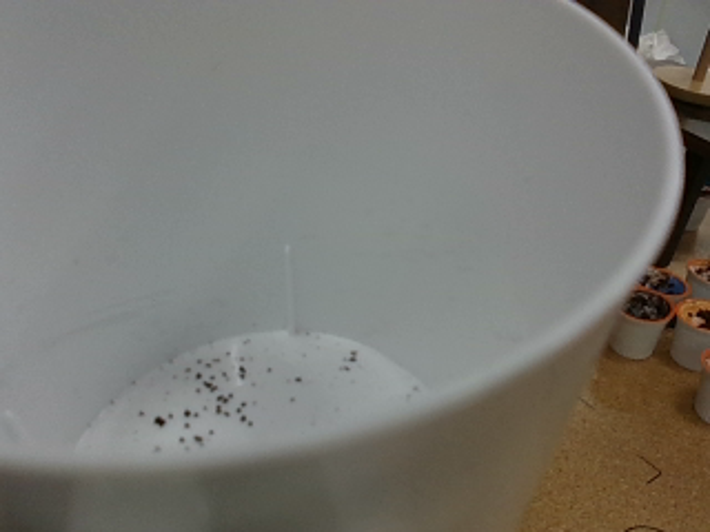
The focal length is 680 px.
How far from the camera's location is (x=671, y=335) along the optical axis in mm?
575

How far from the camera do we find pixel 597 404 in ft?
1.634

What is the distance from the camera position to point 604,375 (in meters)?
0.528

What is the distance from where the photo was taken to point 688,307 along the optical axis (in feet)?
1.802

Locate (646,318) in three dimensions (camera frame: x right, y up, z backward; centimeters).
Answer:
(22.1, -4.2, -53.8)

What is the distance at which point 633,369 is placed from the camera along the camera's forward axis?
0.537 meters

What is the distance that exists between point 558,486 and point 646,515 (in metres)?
0.053

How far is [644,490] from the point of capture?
43.0cm

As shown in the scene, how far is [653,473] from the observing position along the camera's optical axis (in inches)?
17.49

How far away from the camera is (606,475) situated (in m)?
0.440

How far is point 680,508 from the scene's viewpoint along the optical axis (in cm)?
41.9

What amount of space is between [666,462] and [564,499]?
0.085 metres

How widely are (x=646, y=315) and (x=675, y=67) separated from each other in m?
0.316

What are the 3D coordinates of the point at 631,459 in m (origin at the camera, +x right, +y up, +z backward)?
(0.175, -0.129, -0.453)

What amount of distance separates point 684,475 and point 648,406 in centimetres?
6.5

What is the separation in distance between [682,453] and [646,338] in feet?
0.333

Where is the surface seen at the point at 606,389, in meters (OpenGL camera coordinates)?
(0.181, -0.093, -0.514)
